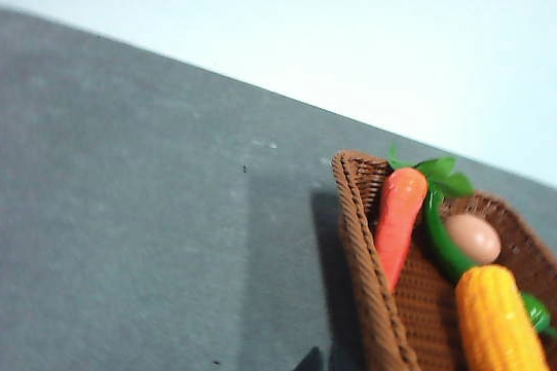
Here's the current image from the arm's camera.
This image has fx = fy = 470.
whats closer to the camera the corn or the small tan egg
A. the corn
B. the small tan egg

A.

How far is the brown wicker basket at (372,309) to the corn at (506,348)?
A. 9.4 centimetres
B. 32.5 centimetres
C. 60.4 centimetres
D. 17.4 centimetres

A.

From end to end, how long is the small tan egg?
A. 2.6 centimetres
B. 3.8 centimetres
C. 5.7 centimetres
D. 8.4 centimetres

C.

